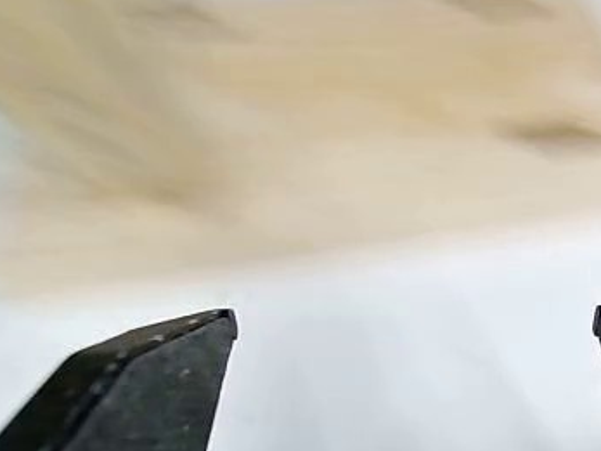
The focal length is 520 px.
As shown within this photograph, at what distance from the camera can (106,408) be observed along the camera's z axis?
0.064 metres

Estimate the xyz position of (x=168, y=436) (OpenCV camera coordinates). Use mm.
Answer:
(-19, 30, 77)

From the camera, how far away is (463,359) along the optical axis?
166 millimetres

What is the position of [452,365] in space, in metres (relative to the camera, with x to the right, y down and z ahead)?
(0.050, 0.046, 0.165)

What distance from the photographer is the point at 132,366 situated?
2.80 inches

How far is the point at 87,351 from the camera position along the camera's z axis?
75 millimetres

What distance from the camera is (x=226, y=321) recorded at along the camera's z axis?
0.100 m

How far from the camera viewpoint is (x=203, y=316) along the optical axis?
9.7 cm

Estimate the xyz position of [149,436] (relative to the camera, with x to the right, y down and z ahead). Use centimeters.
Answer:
(-2.0, 2.8, 7.2)

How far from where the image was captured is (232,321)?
104 millimetres

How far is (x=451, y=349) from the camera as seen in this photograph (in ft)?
0.554

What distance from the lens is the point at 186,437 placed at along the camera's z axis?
0.083 metres
